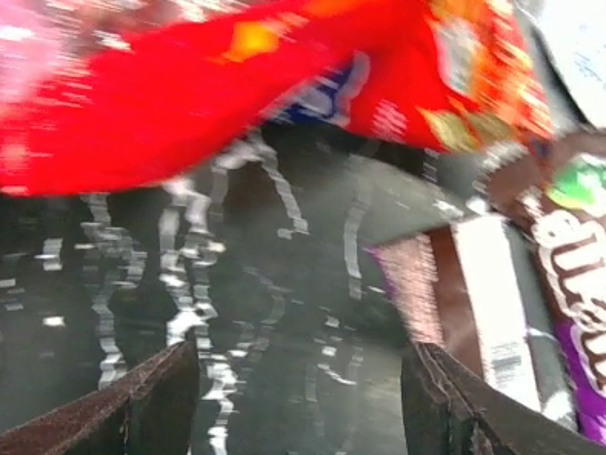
### Need depth of pixel 17,394 from the camera. No need to be exact.
~319 mm

### Point to a brown bar.
463,305

### For this image, determine the depth of the big shiny red packet at 194,65. No need to be exact.
~177 mm

### how far away is pixel 145,375 from the camera in this shot
No need to be exact.
~115 mm

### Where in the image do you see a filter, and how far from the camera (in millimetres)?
can't see any filter

